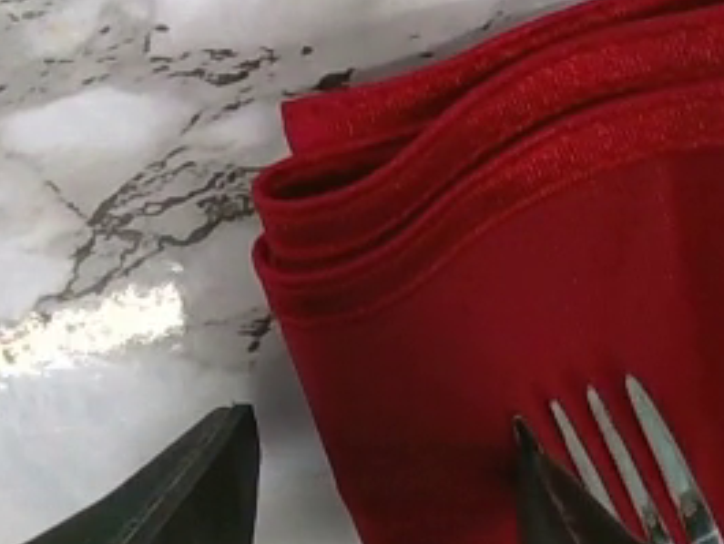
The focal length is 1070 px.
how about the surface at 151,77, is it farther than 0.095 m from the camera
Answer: yes
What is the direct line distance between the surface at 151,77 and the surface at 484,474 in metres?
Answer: 0.07
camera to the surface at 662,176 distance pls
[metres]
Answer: 0.13
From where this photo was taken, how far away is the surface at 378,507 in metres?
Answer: 0.15
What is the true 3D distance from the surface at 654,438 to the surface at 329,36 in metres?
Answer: 0.07
